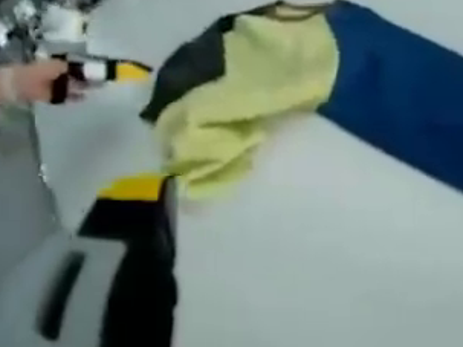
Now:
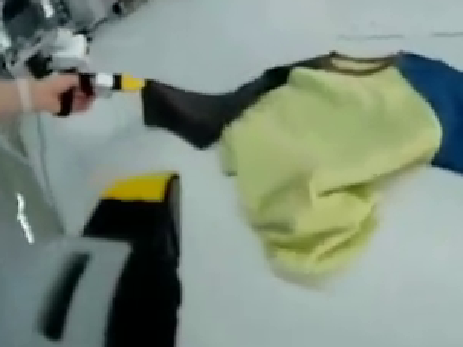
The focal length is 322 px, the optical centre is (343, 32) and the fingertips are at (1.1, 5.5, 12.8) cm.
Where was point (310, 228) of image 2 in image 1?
[186, 155]
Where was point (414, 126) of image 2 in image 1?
[315, 72]
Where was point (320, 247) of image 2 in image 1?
[192, 175]
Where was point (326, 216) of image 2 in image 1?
[201, 146]
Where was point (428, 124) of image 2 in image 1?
[328, 71]
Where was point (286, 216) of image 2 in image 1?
[174, 143]
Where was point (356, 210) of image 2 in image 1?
[231, 145]
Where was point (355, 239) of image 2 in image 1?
[223, 173]
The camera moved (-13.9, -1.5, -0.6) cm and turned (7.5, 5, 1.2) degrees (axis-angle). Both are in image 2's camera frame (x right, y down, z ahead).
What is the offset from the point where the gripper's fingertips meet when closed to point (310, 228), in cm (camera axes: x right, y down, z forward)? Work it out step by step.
Same point in image 1: (186, 155)
Lens distortion: too large to triangulate
Estimated depth ~ 23.7 cm
Right of the camera ~ -2.8 cm
Down from the camera ~ 16.7 cm
Offset = (right, down, depth) - fingertips = (-2.8, 16.7, 23.7) - (1.1, 5.5, 12.8) = (-3.9, 11.2, 10.9) cm
If I closed now, would that point be between the fingertips? no
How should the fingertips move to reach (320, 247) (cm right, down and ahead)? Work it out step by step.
Same point in image 1: (192, 175)
Lens distortion: too large to triangulate
Estimated depth ~ 23.0 cm
Right of the camera ~ -1.9 cm
Down from the camera ~ 18.4 cm
Offset = (right, down, depth) - fingertips = (-1.9, 18.4, 23.0) - (1.1, 5.5, 12.8) = (-3.0, 12.9, 10.2) cm
If I closed now, would that point be between the fingertips? no
